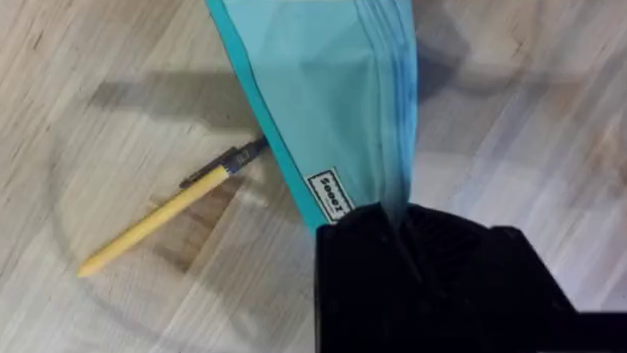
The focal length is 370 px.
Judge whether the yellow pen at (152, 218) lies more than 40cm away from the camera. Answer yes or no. no
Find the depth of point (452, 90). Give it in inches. 10.8in
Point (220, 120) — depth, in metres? 0.242m
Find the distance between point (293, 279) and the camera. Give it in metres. 0.263m
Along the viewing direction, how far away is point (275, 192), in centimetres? 25.4cm
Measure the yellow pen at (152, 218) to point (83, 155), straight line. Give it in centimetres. 5.8cm
